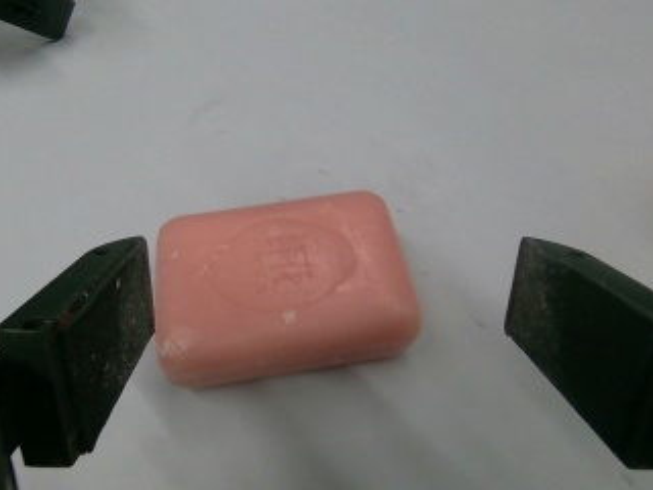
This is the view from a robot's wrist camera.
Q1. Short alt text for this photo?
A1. Soap bar between dark gripper jaws

Q2. please estimate depth for the pink soap bar at pixel column 286, row 282
I need it in m.
A2. 0.13

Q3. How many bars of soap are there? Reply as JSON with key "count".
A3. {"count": 1}

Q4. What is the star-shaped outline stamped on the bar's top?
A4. The outline stamped on top is an oval, not a star.

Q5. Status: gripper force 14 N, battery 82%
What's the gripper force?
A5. The gripper force is 14 N.

